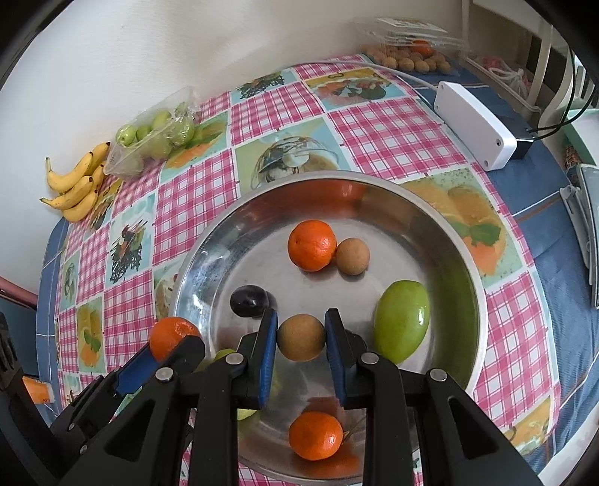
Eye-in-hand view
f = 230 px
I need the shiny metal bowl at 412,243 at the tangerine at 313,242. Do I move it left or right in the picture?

left

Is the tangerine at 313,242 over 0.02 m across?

Yes

